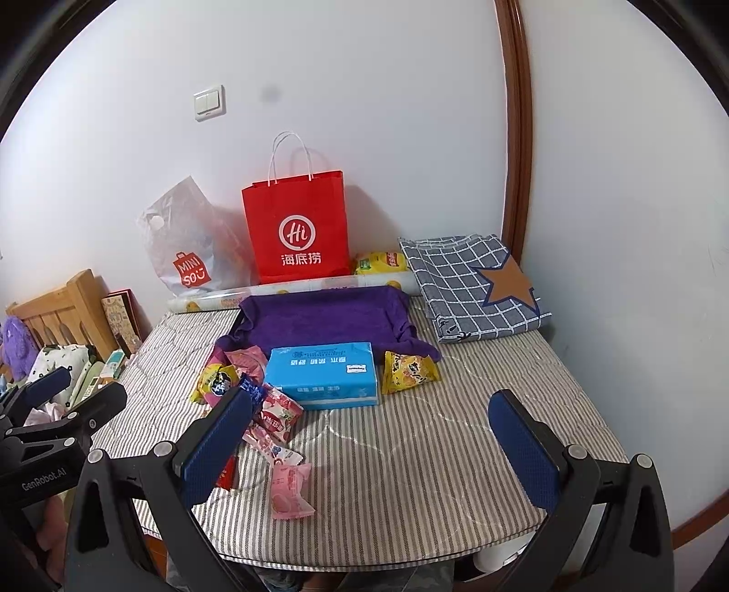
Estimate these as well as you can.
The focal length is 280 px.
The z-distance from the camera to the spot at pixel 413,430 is 13.6 inches.
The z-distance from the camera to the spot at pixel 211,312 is 24.4 inches.
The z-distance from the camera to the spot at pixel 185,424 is 13.4 inches.
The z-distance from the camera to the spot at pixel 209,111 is 19.5 inches.
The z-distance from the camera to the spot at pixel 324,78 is 19.5 inches.
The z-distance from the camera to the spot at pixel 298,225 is 23.2 inches.
